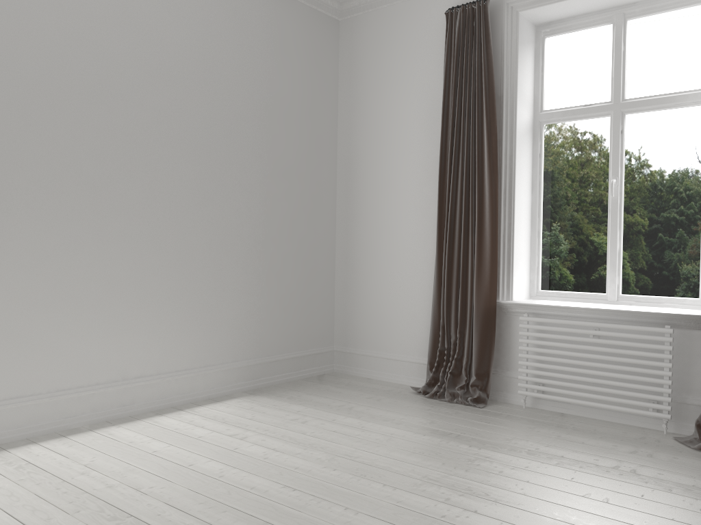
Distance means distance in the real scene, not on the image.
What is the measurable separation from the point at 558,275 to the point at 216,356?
2.40 metres

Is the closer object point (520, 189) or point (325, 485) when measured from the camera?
point (325, 485)

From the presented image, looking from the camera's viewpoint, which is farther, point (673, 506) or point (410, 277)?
point (410, 277)

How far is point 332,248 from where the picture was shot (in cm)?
498

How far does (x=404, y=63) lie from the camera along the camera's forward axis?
15.0 feet

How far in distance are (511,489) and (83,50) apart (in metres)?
3.10

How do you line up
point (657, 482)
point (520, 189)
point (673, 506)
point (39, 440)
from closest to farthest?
1. point (673, 506)
2. point (657, 482)
3. point (39, 440)
4. point (520, 189)

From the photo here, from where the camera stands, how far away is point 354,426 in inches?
135

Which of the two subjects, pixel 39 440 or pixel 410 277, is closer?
pixel 39 440

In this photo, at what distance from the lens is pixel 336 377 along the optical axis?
477cm

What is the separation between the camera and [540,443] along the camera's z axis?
3169 mm

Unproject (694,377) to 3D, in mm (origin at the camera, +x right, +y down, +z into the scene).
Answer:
(1909, 636, 3369)

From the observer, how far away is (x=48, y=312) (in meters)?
3.21

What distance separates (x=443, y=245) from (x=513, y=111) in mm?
1018

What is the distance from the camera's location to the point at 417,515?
2272 millimetres

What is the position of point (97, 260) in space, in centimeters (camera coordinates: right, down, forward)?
(-142, -1, 341)

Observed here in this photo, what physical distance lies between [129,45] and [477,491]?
304cm

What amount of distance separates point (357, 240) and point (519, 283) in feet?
4.43

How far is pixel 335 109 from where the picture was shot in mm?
4967

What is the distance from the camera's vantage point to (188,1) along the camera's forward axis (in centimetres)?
384

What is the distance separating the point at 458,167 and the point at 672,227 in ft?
4.56

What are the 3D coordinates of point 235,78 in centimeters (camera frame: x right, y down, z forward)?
(-78, -126, 415)

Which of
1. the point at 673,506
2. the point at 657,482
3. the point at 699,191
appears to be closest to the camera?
the point at 673,506
